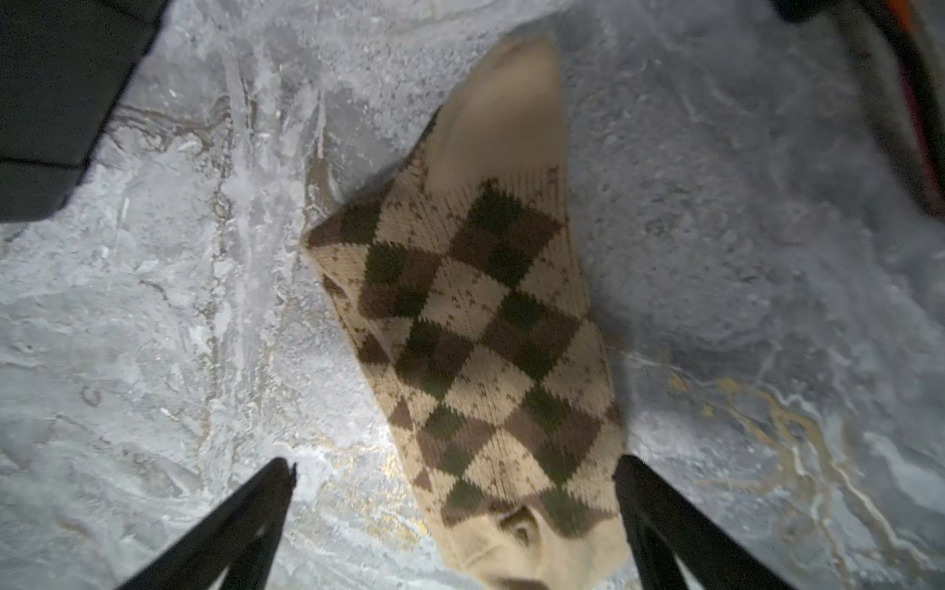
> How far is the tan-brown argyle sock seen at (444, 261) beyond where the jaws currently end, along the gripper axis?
4.0 centimetres
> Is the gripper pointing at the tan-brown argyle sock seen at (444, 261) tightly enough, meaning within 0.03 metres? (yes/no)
no
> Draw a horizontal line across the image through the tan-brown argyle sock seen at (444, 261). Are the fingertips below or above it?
below
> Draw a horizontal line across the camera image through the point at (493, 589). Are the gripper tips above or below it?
above
